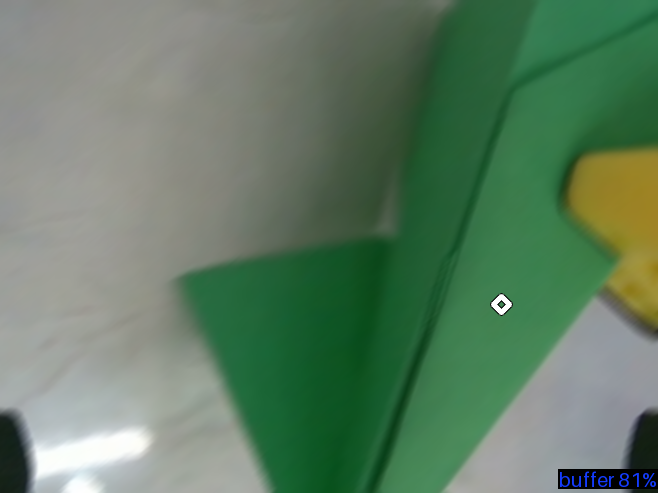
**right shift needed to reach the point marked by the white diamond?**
yes

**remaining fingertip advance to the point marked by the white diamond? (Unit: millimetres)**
~57 mm

